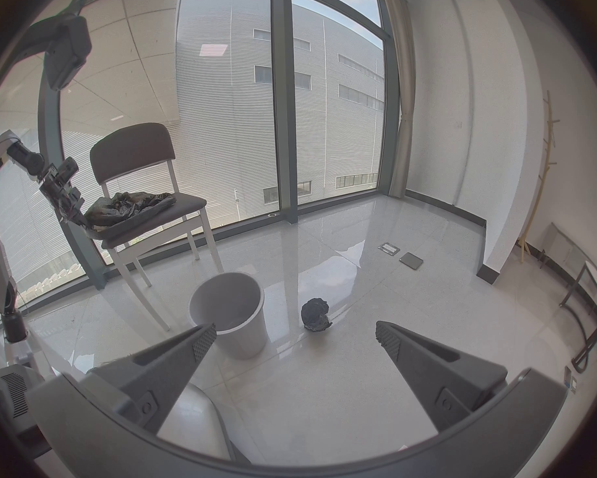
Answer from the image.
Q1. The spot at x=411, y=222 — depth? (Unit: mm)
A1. Looks like 1401 mm.

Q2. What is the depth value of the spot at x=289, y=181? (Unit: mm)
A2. 1184 mm.

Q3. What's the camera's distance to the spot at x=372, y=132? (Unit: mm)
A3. The camera is 1695 mm from the spot at x=372, y=132.

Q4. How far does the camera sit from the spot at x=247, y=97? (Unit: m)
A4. I'd estimate 0.903 m.

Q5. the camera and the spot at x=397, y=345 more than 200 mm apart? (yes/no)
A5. No.

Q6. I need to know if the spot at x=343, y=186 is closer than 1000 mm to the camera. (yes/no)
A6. No.

